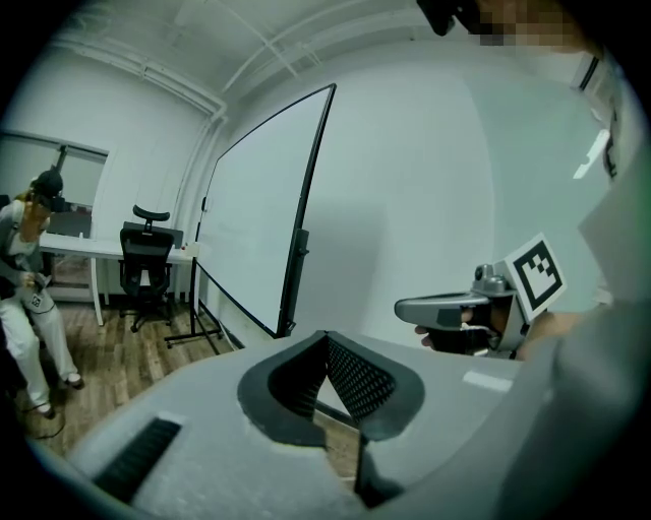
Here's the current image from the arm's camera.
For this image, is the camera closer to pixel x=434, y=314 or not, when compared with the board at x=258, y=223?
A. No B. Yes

B

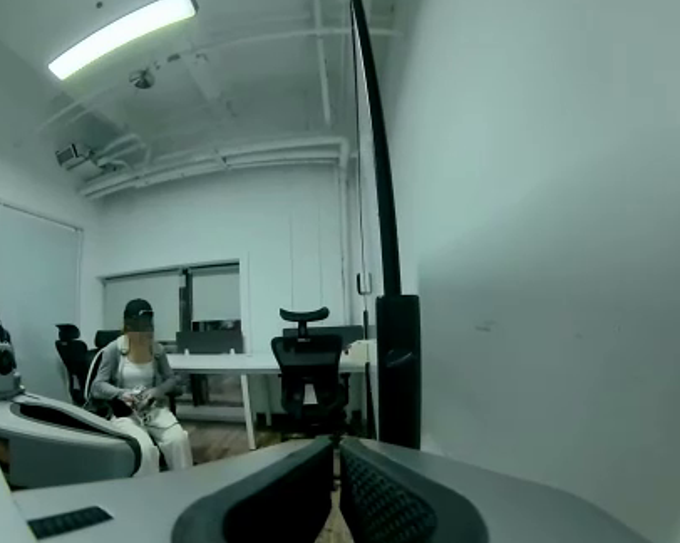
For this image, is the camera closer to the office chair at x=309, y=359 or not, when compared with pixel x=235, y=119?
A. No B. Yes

B

